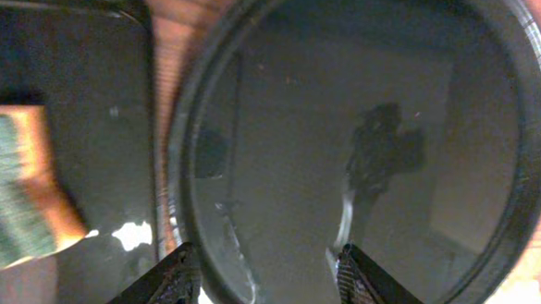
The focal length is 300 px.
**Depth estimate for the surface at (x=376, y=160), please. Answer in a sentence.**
Relative to the camera, the surface at (x=376, y=160) sits at a depth of 0.264 metres.

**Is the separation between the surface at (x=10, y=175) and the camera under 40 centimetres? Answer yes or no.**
Yes.

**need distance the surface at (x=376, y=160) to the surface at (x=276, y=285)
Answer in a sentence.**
From the surface at (x=376, y=160) to the surface at (x=276, y=285) it is 0.139 metres.

